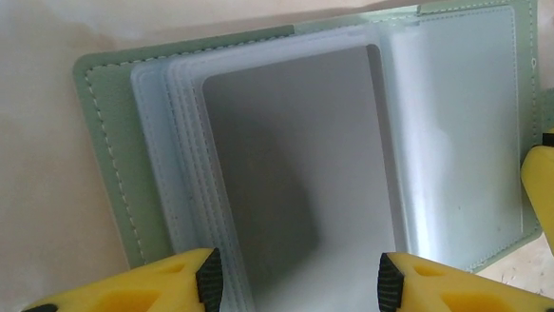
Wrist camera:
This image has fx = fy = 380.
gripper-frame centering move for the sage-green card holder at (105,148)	Left 5 centimeters / up 3 centimeters
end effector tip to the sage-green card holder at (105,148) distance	6 centimeters
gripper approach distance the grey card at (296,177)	2 centimeters
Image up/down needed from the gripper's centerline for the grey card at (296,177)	Up
